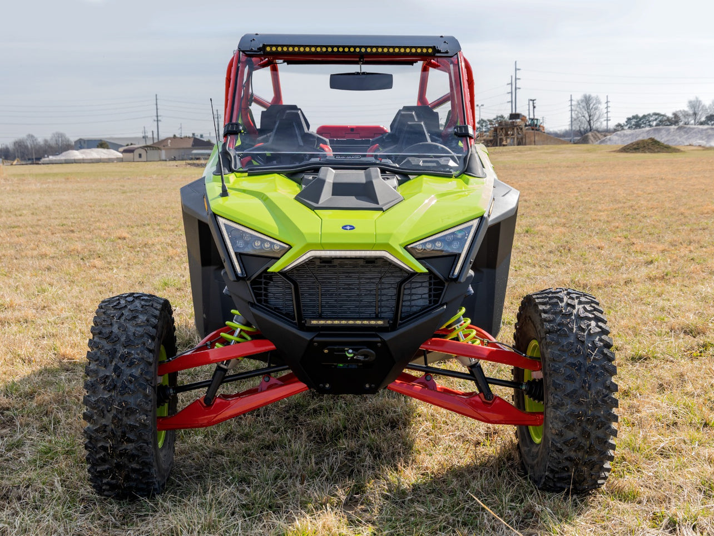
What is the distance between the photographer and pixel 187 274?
7.98m

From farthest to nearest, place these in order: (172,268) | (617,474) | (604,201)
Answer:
(604,201) > (172,268) > (617,474)

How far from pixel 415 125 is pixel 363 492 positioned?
226 cm

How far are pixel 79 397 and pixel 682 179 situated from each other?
21941 mm

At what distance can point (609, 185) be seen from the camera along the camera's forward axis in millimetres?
20753

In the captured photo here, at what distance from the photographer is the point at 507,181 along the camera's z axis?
25756mm

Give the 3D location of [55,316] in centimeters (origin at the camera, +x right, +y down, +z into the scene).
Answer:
(-286, 46, 628)

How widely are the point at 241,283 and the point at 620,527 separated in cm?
203

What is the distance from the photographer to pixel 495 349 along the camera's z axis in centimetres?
327

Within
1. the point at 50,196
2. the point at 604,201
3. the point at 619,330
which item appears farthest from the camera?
the point at 50,196

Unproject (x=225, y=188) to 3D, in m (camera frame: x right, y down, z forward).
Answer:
(-0.66, -0.39, 3.31)

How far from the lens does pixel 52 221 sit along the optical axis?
525 inches

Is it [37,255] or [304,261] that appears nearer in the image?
[304,261]

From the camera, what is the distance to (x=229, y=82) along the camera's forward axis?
443cm

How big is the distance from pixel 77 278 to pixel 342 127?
4.71m

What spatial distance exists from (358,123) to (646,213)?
992cm

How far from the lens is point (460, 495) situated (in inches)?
129

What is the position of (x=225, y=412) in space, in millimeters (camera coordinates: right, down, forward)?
(-638, 698, 3215)

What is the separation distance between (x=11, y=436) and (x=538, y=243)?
25.6 ft

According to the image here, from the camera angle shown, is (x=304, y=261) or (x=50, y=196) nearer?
(x=304, y=261)

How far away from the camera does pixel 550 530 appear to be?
297cm

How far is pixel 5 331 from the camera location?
5820 millimetres
